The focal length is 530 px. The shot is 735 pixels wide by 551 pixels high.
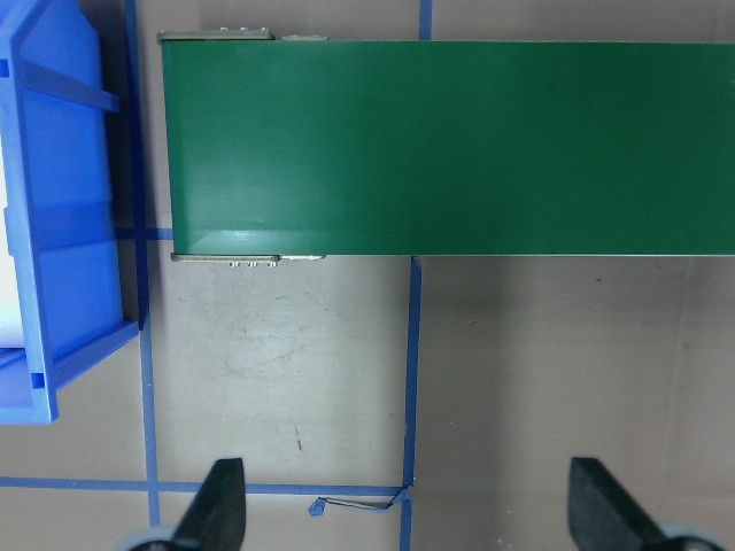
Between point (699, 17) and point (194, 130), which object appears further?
point (699, 17)

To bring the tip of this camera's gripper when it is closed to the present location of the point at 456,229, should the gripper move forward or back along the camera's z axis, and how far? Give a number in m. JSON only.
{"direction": "forward", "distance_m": 0.236}

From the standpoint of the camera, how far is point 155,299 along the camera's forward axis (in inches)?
18.68

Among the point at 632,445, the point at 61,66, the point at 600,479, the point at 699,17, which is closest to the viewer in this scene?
the point at 600,479

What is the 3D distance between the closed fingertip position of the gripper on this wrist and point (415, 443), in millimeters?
353

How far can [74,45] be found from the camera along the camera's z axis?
0.390 meters

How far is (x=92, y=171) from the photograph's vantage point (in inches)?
16.53

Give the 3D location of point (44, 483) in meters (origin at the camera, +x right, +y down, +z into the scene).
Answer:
(-0.314, 0.200, 0.505)

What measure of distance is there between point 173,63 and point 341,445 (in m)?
0.352

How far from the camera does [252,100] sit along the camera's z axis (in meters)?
0.382

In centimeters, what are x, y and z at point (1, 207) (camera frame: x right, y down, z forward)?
(-29.8, -5.4, 42.4)

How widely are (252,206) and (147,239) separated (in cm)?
13.1

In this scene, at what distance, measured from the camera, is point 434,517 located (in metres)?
0.511

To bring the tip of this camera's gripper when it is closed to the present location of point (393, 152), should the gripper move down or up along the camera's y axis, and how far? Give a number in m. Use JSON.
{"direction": "up", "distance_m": 0.148}

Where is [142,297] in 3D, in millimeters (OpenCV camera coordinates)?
(-205, 21, 474)

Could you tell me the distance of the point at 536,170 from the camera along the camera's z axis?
0.390 metres

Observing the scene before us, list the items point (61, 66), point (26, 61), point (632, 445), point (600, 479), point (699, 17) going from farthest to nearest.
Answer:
1. point (632, 445)
2. point (699, 17)
3. point (61, 66)
4. point (26, 61)
5. point (600, 479)

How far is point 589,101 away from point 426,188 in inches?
5.20

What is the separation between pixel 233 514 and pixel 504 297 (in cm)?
37.5

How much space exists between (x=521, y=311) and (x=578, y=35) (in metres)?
0.236

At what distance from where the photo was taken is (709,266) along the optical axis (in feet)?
1.538

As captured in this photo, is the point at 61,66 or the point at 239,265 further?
the point at 239,265

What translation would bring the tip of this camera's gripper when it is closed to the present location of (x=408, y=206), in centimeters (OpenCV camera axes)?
(1.5, -10.9, 23.4)

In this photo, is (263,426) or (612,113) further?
(263,426)

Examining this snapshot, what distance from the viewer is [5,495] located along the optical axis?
0.508m

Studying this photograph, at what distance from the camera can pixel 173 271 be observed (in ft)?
1.542

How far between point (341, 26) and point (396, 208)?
165 millimetres
